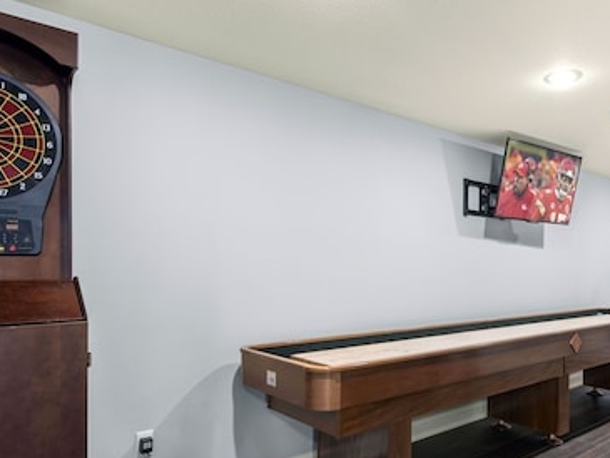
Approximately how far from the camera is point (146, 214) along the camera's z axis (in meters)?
2.52

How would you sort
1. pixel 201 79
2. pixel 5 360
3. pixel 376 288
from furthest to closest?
pixel 376 288 → pixel 201 79 → pixel 5 360

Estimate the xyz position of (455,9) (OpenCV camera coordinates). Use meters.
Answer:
(0.65, -0.92, 2.06)

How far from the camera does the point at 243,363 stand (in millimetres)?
2653

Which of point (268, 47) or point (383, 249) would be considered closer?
point (268, 47)

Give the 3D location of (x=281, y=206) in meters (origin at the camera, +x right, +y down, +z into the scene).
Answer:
(-0.11, -0.12, 2.93)

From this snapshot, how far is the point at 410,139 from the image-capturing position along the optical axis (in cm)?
358

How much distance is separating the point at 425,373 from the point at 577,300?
11.1 feet

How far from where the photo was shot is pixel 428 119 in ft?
11.7

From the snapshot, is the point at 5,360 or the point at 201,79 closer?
the point at 5,360

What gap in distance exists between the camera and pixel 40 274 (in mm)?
2160

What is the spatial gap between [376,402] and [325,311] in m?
0.93

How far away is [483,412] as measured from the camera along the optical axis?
3749 millimetres

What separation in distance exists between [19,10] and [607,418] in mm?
4577

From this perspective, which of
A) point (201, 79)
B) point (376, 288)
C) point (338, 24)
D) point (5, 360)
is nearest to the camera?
point (5, 360)

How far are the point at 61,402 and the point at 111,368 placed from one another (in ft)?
1.49

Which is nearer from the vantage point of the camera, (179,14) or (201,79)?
(179,14)

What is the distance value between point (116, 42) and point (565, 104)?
265 cm

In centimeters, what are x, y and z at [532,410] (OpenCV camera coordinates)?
(167, 133, 325)

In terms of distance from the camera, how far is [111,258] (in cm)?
242

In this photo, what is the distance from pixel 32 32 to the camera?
2.16 metres

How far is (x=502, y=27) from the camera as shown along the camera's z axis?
218cm

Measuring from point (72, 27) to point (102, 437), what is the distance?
6.08 ft
